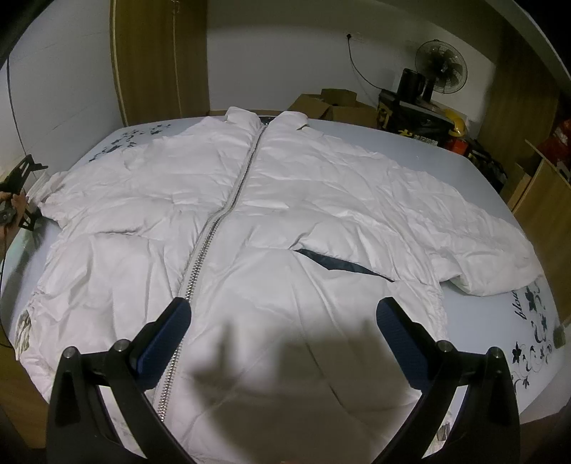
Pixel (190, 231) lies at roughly 19.6 centimeters from the camera.
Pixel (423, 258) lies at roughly 19.6 centimeters from the camera.
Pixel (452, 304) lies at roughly 20.6 centimeters from the camera.
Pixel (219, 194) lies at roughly 27.0 centimeters from the camera.
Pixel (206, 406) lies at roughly 11.0 centimeters from the camera.
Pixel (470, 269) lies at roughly 20.8 centimeters from the camera.
